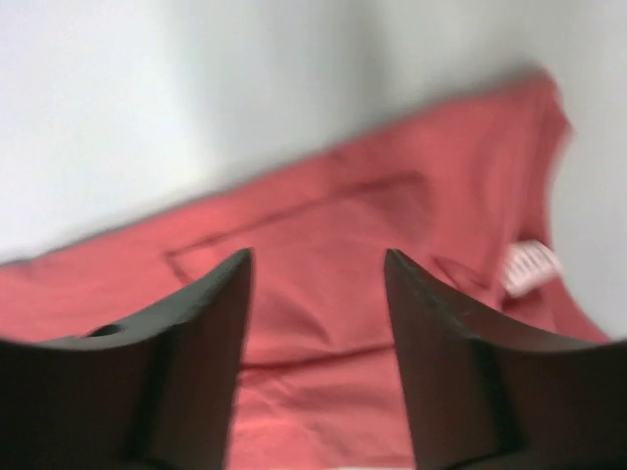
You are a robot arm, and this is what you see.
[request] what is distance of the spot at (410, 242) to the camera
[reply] Approximately 23.3 cm
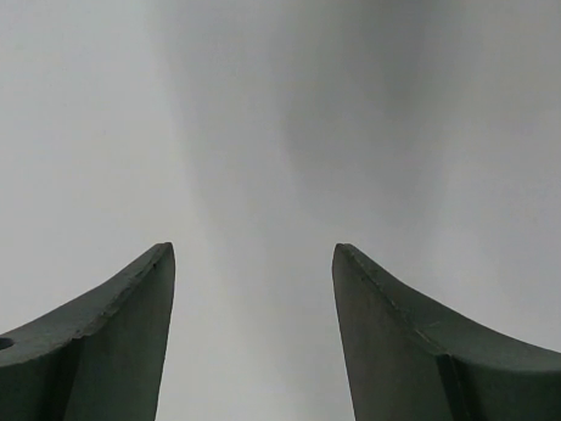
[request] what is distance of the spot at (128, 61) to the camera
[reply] Approximately 23.6 cm
